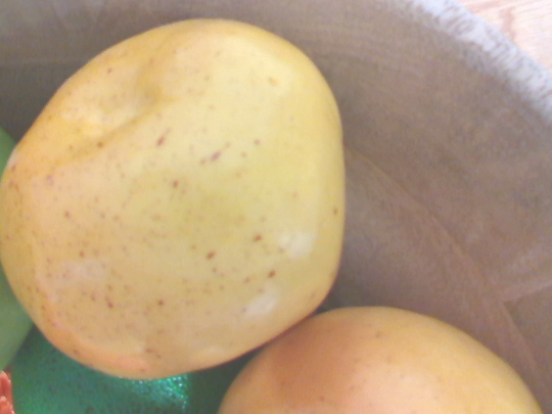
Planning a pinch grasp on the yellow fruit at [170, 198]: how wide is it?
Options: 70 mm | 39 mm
70 mm
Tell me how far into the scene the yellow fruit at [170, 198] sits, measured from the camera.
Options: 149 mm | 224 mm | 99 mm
99 mm
